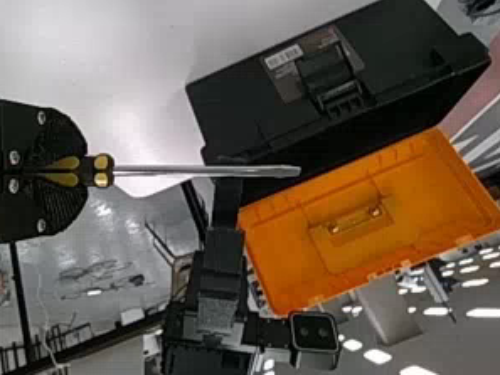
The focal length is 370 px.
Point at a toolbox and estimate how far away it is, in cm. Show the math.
Position in the image: (401, 205)
Edge pixels: (255, 267), (474, 175)
Apparent span = sqrt((474 - 255)**2 + (267 - 175)**2) = 238 px
Real span ~ 35.9 cm
Depth = focal length * real span / apparent span = 370 * 35.9 / 238 = 55.8 cm
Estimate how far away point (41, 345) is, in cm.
594.9
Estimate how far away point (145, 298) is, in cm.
673.6
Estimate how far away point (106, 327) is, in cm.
697.4
